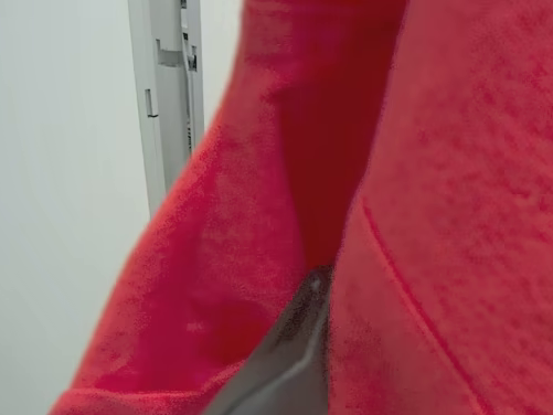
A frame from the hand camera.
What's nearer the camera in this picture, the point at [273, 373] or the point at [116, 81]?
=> In this photo, of the point at [273, 373] and the point at [116, 81], the one closer to the camera is the point at [273, 373].
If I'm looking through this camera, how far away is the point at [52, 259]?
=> Relative to the camera, the point at [52, 259] sits at a depth of 0.75 m.
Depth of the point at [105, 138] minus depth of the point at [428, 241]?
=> The range offset of the point at [105, 138] beyond the point at [428, 241] is 0.68 m.
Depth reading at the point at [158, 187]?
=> In camera coordinates, the point at [158, 187] has a depth of 0.83 m.
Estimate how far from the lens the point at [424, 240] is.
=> The distance between the lens and the point at [424, 240] is 0.07 m.
